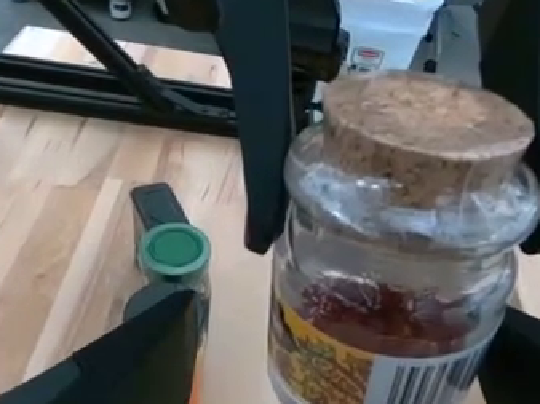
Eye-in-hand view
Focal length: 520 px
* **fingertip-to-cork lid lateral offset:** right by 0.3 in
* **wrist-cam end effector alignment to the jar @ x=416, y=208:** right by 0.3 in, up by 1.3 in
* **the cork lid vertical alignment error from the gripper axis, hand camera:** up by 1.7 in
